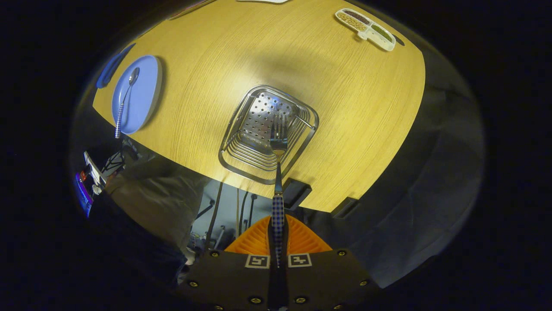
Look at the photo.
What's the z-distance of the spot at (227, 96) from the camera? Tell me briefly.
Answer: Relative to the camera, the spot at (227, 96) sits at a depth of 198 mm.
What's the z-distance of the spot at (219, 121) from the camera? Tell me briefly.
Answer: Relative to the camera, the spot at (219, 121) sits at a depth of 217 mm.
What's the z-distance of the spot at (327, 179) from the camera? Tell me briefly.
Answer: Relative to the camera, the spot at (327, 179) sits at a depth of 290 mm.
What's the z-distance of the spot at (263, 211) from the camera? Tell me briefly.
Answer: Relative to the camera, the spot at (263, 211) sits at a depth of 1311 mm.
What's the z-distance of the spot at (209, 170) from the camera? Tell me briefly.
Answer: Relative to the camera, the spot at (209, 170) sits at a depth of 261 mm.
